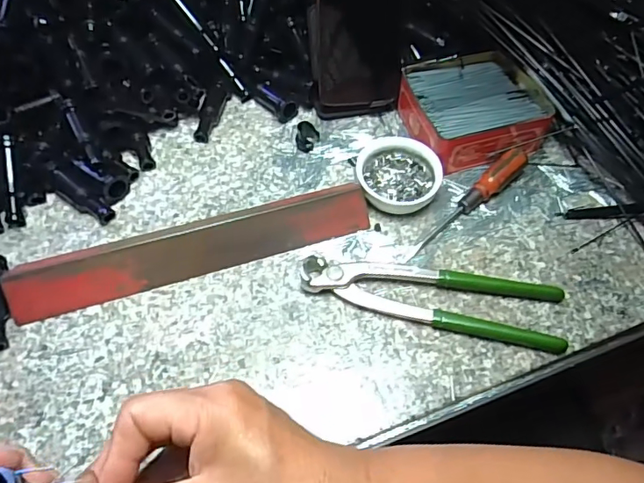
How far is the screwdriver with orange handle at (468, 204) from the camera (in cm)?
42.9
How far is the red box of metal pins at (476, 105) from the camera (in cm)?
47.8
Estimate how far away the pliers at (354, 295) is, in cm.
38.5
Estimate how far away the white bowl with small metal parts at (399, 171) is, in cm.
43.9
